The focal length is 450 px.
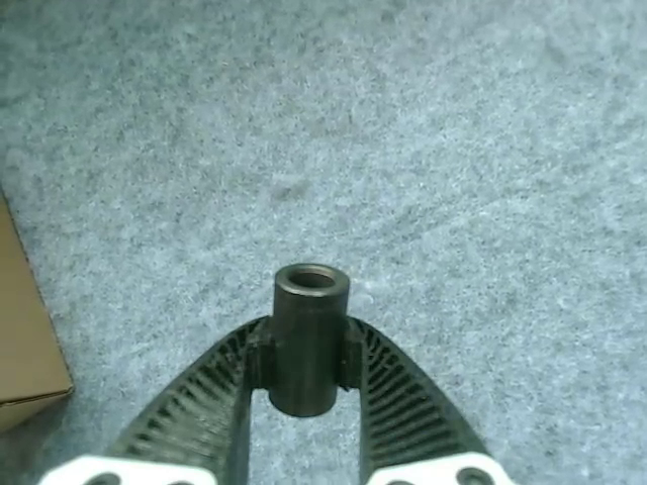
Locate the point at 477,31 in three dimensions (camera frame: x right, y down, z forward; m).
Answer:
(0.062, -0.092, 0.199)

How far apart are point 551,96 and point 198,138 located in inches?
6.12

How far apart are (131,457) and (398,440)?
4.6cm

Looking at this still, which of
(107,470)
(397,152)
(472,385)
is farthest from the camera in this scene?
(397,152)

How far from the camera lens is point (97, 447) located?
0.196 metres

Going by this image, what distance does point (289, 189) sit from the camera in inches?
7.90

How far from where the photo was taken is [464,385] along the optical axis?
0.173 m

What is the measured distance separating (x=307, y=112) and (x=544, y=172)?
10.4 cm

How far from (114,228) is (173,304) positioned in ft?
0.158

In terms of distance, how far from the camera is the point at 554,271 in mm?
175

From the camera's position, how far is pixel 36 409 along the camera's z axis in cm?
19.7

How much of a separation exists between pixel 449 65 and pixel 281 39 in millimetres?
79

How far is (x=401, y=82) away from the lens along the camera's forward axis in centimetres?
20.1

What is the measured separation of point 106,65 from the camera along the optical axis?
0.233m

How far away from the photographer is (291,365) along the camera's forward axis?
11.4 cm

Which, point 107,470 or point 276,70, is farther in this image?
point 276,70

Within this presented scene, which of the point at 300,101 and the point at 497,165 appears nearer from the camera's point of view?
the point at 497,165

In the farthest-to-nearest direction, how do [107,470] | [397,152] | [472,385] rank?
1. [397,152]
2. [472,385]
3. [107,470]

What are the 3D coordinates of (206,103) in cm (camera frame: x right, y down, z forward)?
(-6.1, -6.6, 21.7)

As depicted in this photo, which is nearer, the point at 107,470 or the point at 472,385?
the point at 107,470

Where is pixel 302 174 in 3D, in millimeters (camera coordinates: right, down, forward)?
(-14, -30, 201)

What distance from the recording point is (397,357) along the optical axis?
10.7 centimetres

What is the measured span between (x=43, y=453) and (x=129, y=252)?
0.096 m
